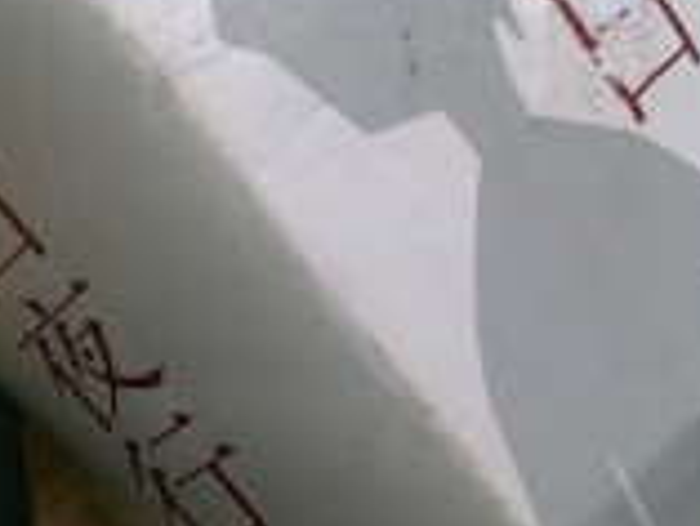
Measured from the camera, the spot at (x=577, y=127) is 8.1 cm away.
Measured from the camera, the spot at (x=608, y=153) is 8.3 cm away.
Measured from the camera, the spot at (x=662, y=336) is 8.0 cm away.
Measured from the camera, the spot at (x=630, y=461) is 7.3 cm away.
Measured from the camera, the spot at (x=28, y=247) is 6.9 cm away.
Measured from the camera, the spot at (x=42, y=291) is 7.0 cm away.
